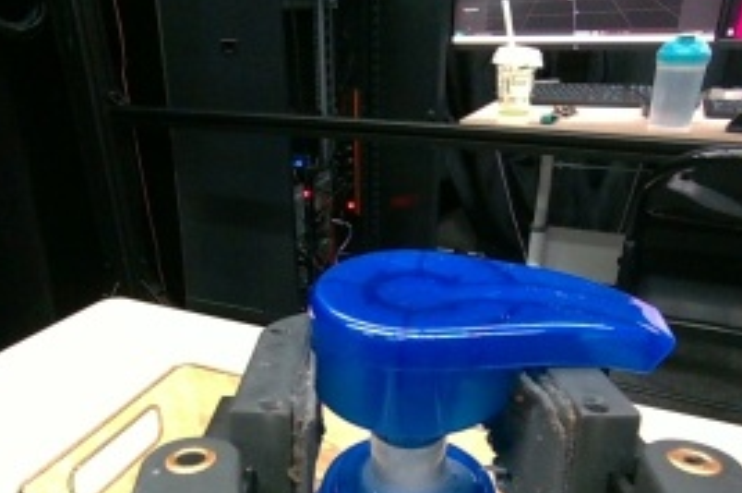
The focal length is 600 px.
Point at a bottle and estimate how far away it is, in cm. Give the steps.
Position in the image: (685, 54)
Endpoints: (654, 77), (700, 84)
Apparent span = sqrt((700 - 654)^2 + (84 - 77)^2) = 47 px
Physical span ≈ 8.0 cm
Depth = focal length * physical span / apparent span = 600 * 8.0 / 47 = 102.1 cm
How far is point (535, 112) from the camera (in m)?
1.31
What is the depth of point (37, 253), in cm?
155.8
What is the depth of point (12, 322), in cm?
152.8
